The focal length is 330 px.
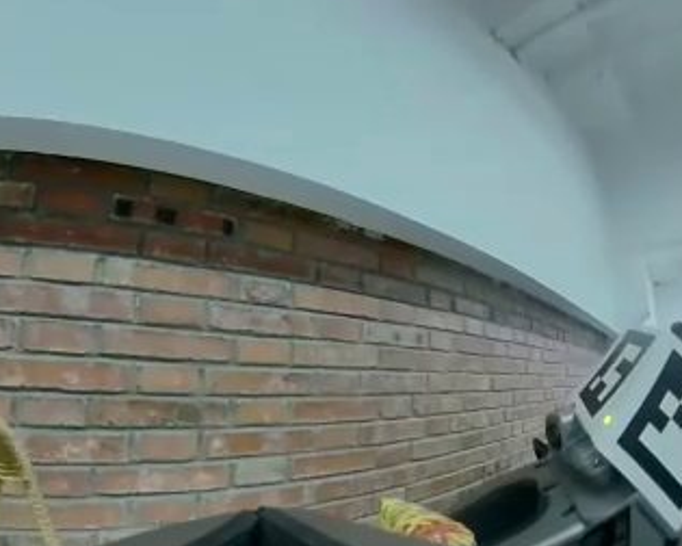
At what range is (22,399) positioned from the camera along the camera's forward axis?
1.030 feet

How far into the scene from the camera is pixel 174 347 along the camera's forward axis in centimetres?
48.8

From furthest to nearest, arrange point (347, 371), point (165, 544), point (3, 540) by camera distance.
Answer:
point (347, 371), point (3, 540), point (165, 544)

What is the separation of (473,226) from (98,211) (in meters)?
0.85

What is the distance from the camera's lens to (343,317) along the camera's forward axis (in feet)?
2.39

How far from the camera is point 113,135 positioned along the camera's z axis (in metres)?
0.39

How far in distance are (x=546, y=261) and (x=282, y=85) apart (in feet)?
3.64

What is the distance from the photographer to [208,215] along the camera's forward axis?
23.04 inches

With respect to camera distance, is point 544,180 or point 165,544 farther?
point 544,180

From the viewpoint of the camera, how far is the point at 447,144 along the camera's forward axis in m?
0.90

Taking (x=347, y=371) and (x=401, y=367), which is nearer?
(x=347, y=371)

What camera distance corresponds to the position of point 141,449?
408mm

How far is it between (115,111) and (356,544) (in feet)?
1.78

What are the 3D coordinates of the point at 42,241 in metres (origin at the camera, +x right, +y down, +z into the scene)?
(-0.461, -0.077, 0.392)

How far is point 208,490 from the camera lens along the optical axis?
0.46 meters

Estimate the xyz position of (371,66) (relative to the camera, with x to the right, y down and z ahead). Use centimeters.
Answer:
(8.9, -49.4, 77.2)

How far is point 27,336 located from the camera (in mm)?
344

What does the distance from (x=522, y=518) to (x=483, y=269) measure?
3.053ft

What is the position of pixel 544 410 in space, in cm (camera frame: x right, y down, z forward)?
(98.0, 58.1, 139.5)

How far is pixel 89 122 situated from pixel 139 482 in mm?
561

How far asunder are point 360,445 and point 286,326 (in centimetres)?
32.9

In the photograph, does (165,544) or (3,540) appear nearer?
(165,544)

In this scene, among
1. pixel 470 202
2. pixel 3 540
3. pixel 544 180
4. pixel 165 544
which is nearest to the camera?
pixel 165 544
